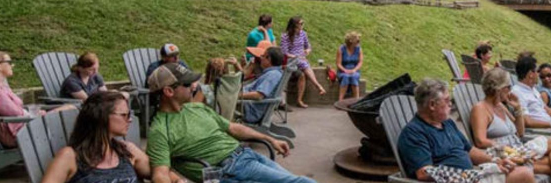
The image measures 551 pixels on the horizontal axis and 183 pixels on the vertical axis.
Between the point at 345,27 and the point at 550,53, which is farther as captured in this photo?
the point at 550,53

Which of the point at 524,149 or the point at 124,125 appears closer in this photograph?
the point at 124,125

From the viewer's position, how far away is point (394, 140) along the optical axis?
400 cm

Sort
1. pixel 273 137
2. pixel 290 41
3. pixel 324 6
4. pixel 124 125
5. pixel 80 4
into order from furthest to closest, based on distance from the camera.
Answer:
pixel 324 6
pixel 80 4
pixel 290 41
pixel 273 137
pixel 124 125

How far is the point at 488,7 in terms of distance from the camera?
793 inches

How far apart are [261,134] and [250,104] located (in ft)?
6.82

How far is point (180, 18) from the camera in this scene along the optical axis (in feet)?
39.6

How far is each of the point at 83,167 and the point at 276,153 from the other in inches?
68.0

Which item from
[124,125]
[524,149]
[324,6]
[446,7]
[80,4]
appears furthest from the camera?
[446,7]

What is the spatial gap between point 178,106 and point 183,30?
7706 millimetres

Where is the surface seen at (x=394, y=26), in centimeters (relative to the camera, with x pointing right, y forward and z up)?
(270, 1495, 147)

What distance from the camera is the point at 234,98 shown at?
5930mm

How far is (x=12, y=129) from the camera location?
18.1ft

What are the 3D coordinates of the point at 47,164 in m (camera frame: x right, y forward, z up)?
(-1.04, 3.33, -0.34)

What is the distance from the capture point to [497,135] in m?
4.51

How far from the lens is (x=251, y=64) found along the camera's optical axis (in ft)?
26.5

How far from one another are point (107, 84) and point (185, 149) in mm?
3942

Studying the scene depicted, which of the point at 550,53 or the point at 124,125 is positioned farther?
the point at 550,53

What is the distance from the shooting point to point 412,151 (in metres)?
3.68

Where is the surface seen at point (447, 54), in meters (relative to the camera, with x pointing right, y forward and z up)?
(2.36, 8.94, 0.50)

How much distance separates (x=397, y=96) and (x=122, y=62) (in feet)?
20.4

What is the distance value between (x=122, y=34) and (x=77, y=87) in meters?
4.74

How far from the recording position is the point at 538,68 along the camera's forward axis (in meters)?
6.97
